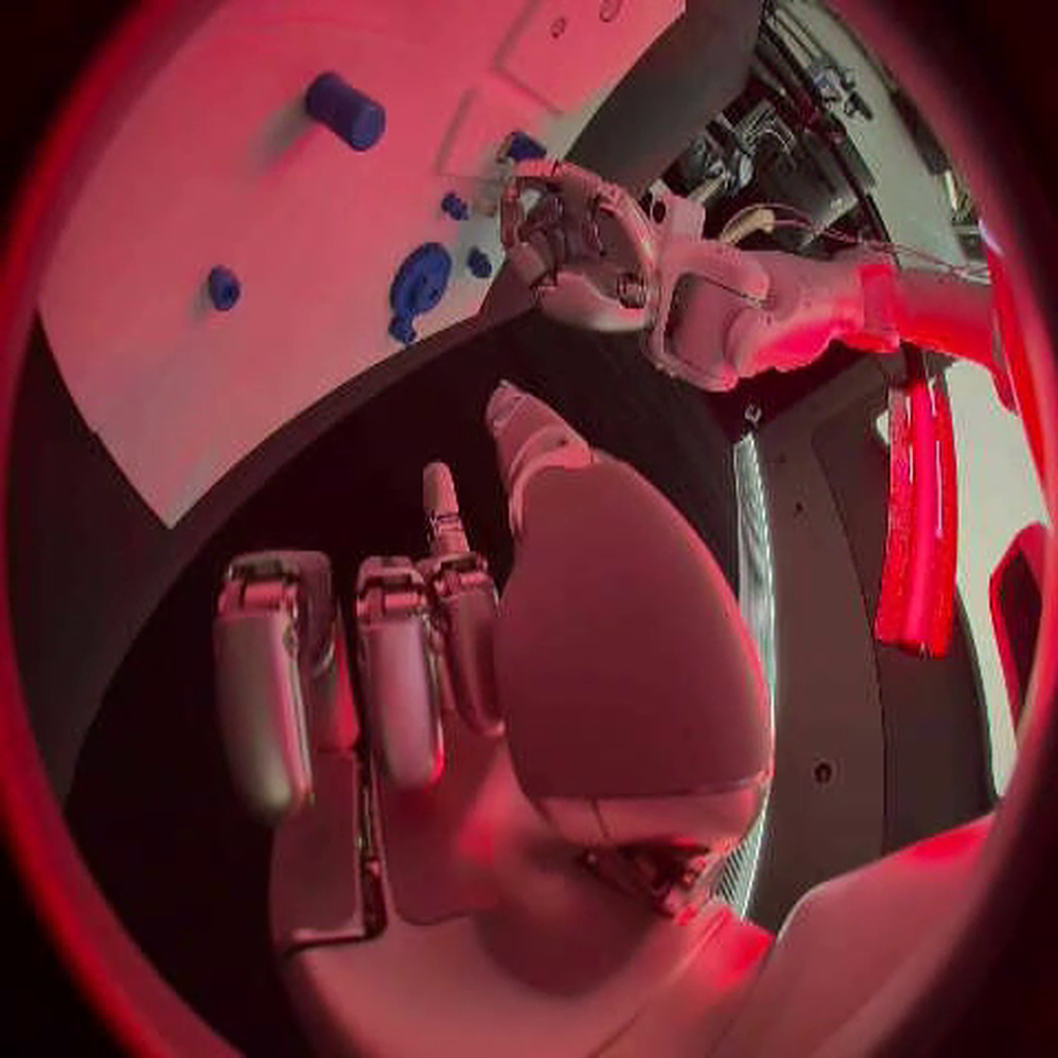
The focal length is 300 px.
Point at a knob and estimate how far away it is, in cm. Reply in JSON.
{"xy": [419, 285], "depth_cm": 20.7}
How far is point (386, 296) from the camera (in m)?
0.204
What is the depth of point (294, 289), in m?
0.123
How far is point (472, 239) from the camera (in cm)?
23.2
